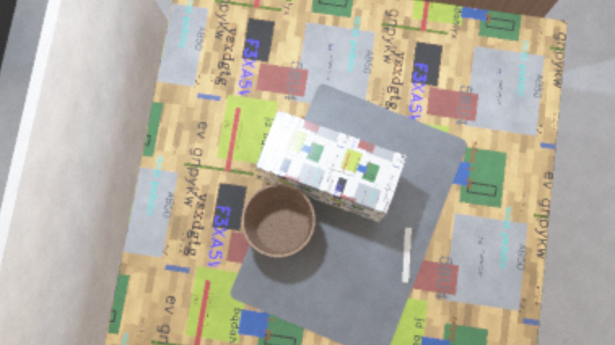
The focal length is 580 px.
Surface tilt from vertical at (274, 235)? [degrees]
Roughly 90 deg.
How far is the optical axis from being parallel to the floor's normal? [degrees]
Roughly 10 deg.
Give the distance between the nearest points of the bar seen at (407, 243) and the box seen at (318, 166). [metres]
Roughly 0.055 m.
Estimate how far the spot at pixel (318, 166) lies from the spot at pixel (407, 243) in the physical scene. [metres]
Roughly 0.268 m.
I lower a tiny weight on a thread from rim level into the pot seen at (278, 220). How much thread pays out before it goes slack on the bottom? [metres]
Roughly 0.102 m.
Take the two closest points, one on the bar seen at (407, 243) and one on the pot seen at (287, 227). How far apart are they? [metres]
Roughly 0.188 m.
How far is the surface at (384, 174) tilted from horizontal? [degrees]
Roughly 0 deg.
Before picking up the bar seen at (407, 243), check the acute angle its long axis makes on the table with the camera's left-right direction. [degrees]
Roughly 85 deg.
